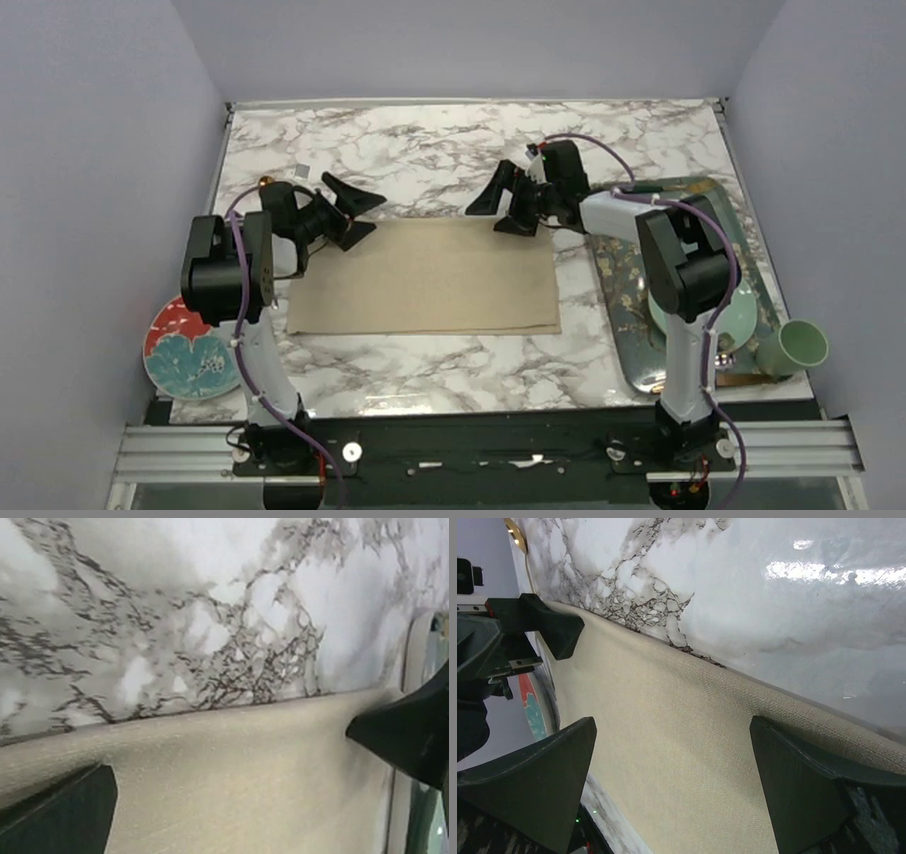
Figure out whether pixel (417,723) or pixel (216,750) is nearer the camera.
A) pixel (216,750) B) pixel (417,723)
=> A) pixel (216,750)
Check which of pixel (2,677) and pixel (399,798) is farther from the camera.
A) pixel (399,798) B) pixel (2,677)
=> A) pixel (399,798)
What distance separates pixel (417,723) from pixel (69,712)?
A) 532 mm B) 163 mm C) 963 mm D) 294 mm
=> D) 294 mm
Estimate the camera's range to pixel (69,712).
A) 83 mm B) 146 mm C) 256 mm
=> B) 146 mm
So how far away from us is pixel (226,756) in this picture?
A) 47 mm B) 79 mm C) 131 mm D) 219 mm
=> D) 219 mm
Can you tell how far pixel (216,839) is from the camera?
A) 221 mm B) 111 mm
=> A) 221 mm
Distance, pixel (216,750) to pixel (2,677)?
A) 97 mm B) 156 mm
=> A) 97 mm
